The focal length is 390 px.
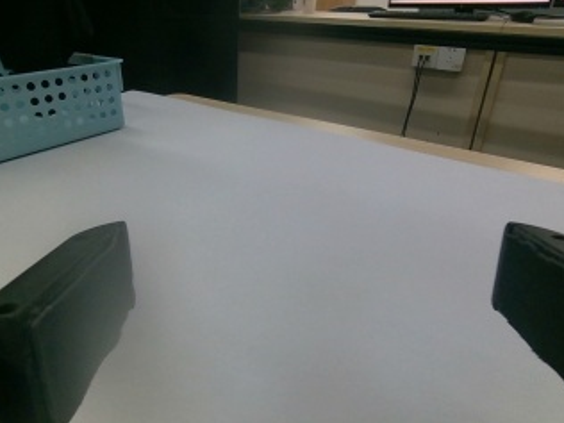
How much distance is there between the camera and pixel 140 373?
0.184m

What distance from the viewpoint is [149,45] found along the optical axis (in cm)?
111.5

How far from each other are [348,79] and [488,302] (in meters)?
1.439

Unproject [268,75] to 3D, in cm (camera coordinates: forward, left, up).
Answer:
(171.0, 6.0, 60.0)

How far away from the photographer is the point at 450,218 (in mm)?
313

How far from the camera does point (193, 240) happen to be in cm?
28.2

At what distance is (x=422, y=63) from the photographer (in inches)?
54.03

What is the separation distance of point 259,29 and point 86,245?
1.739 metres

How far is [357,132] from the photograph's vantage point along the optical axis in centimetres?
55.8

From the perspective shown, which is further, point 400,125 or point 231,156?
point 400,125

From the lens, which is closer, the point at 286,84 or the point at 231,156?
the point at 231,156

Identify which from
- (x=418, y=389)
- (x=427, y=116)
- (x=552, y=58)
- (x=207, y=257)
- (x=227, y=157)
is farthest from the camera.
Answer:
(x=427, y=116)

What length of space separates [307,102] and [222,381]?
159.4 centimetres

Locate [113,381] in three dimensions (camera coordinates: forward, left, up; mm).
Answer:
(181, 79, -80)

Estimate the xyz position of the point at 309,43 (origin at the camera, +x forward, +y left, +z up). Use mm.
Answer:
(1555, -111, 675)

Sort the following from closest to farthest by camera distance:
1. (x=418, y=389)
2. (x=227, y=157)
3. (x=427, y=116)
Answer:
(x=418, y=389), (x=227, y=157), (x=427, y=116)

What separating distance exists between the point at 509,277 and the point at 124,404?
0.164m

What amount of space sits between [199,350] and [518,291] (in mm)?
157

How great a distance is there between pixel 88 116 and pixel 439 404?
1.506 ft

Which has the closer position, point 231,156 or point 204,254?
point 204,254

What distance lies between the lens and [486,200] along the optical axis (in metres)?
0.340

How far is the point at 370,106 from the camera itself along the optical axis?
154.4 cm

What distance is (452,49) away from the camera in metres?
1.307
